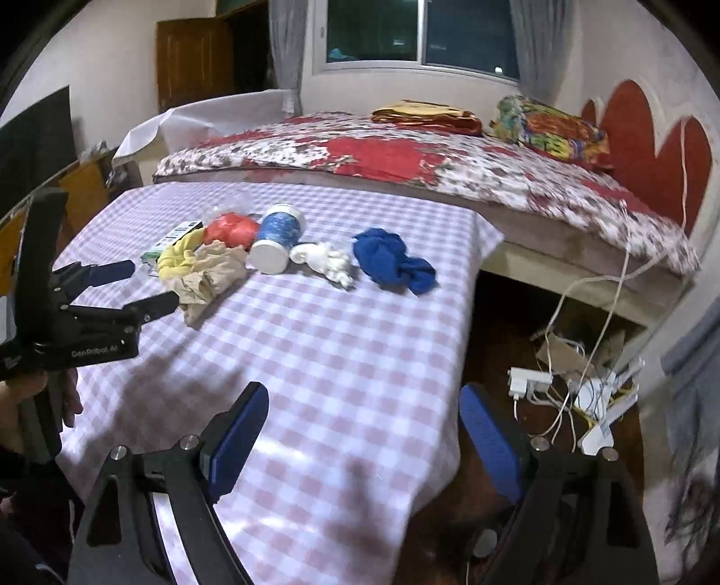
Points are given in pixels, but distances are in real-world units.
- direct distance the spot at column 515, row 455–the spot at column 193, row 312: 33 centimeters.
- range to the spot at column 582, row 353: 63 centimeters.
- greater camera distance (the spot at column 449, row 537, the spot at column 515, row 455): The spot at column 449, row 537.
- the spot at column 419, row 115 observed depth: 97 centimeters.
